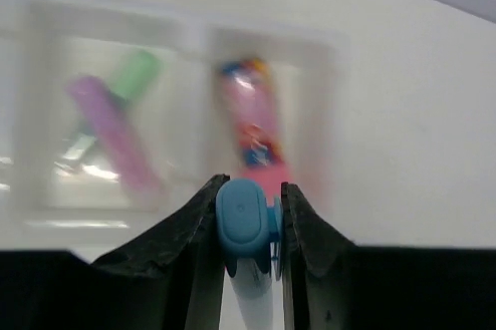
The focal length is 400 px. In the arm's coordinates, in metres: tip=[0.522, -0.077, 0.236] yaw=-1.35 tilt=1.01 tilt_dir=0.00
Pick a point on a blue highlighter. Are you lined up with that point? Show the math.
Blue highlighter: at (243, 217)
Spot straight below the gripper: (189, 183)
Offset right in the image ≈ -0.014 m (as if seen from straight overhead; perspective puts the point's pixel right of the landing spot)
Offset up in the image ≈ -0.006 m
Image right, in the arm's axes = (cos(yaw), sin(yaw)) = (cos(-1.35), sin(-1.35)) = (0.219, -0.976)
Image up, in the arm's axes = (-sin(yaw), cos(yaw)) = (0.976, 0.219)
Move = offset right × image right + offset up × image up = -0.014 × (0.219, -0.976) + (-0.006) × (0.976, 0.219) = (-0.009, 0.012) m
Goal = tip + move = (0.522, -0.077) + (-0.009, 0.012) = (0.513, -0.065) m
Length of the move = √((-0.009)² + 0.012²) = 0.015 m
Lined up (within 0.02 m)? 0.015 < 0.02, so yes
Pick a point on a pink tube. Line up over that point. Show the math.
Pink tube: at (253, 126)
Spot straight below the gripper: (189, 183)
Offset right in the image ≈ 0.047 m
Offset up in the image ≈ 0.048 m
Image right, in the arm's axes = (cos(yaw), sin(yaw)) = (cos(-1.35), sin(-1.35)) = (0.219, -0.976)
Image up, in the arm's axes = (-sin(yaw), cos(yaw)) = (0.976, 0.219)
Move = offset right × image right + offset up × image up = 0.047 × (0.219, -0.976) + 0.048 × (0.976, 0.219) = (0.057, -0.035) m
Goal = tip + move = (0.522, -0.077) + (0.057, -0.035) = (0.579, -0.112) m
Length of the move = √(0.057² + (-0.035)²) = 0.067 m
Already lined up (within 0.02 m)? 0.067 ≥ 0.02, so no
